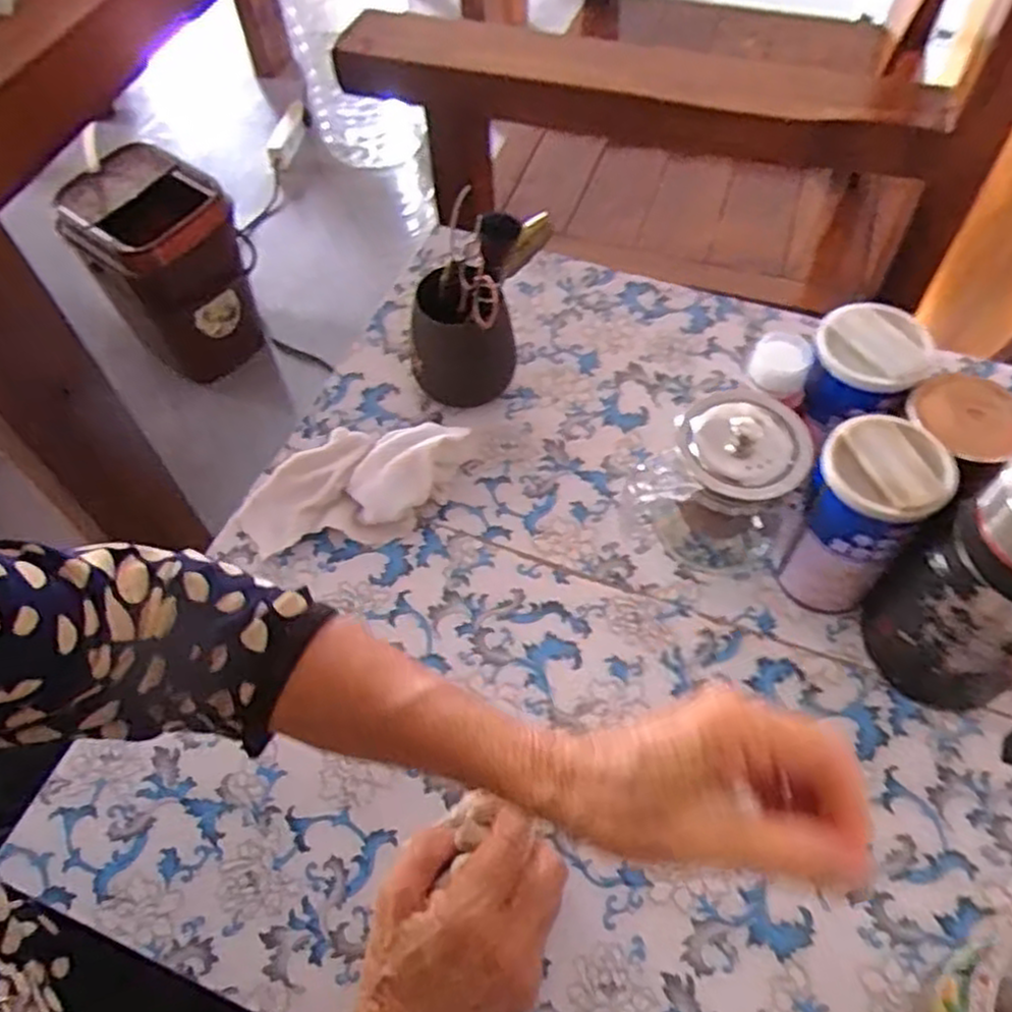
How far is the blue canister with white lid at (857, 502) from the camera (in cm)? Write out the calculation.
Edge pixels: (923, 429), (781, 589)
Real size: about 12.7 cm
Size in pixels = sqrt((923 - 781)^2 + (589 - 429)^2) = 214 px
Focal length: about 790 px
Depth = focal length * real size / size in pixels = 790 * 12.7 / 214 = 46.9 cm
